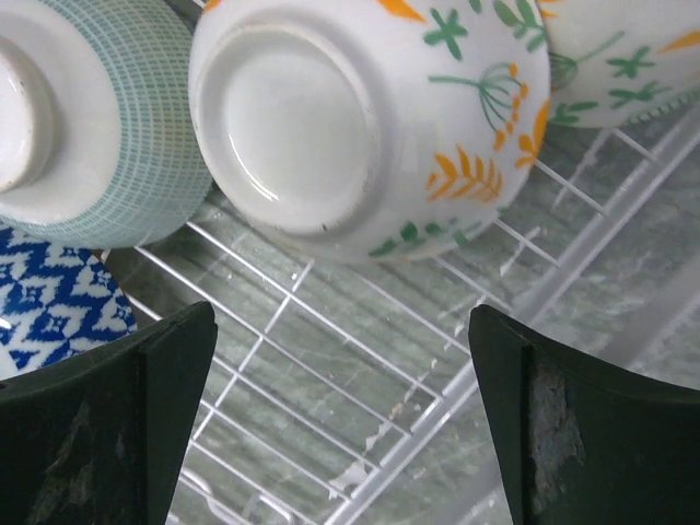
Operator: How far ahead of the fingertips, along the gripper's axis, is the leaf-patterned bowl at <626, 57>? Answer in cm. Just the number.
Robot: 3.8
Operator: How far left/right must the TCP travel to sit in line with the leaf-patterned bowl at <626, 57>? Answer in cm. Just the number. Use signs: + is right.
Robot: +7.9
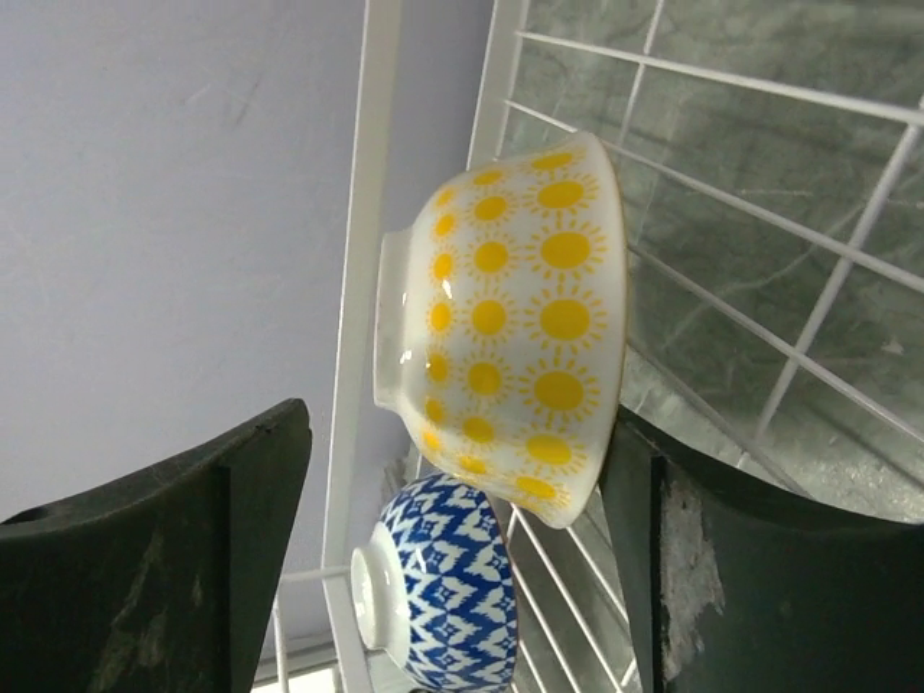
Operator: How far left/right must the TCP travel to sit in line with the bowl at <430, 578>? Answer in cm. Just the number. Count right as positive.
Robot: -1.6
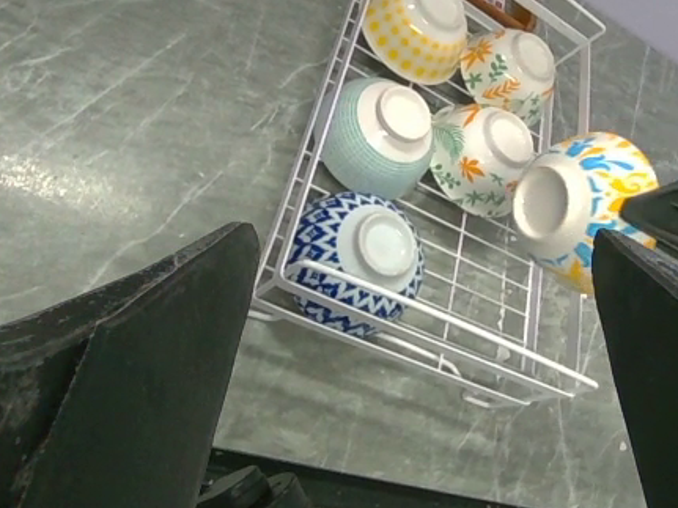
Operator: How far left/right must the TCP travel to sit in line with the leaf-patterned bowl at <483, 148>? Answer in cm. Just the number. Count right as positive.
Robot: +4.6
